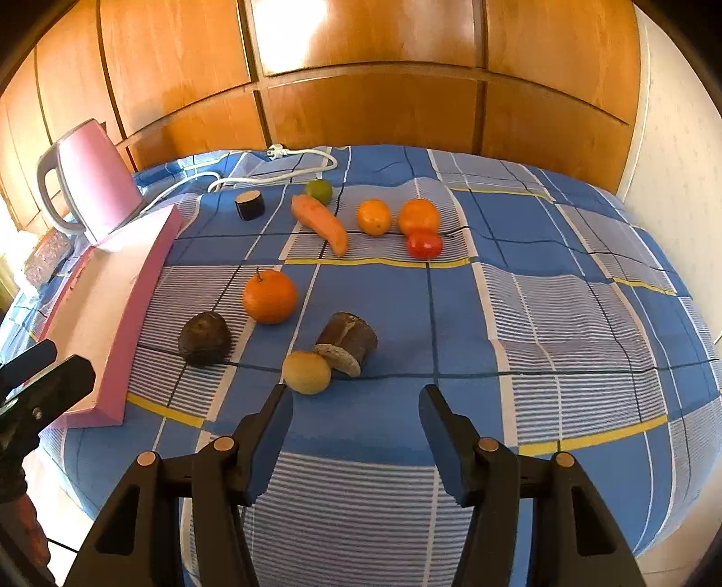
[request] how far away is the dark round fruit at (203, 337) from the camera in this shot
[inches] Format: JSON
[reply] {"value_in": 6.4}
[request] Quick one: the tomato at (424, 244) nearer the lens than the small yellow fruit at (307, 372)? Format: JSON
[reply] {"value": false}
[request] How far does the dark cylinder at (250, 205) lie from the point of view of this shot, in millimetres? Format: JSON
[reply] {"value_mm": 290}
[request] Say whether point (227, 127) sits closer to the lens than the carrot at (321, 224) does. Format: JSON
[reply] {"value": false}
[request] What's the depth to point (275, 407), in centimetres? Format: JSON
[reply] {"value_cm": 9.7}
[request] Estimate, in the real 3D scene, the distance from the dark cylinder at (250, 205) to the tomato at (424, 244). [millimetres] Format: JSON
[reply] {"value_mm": 204}
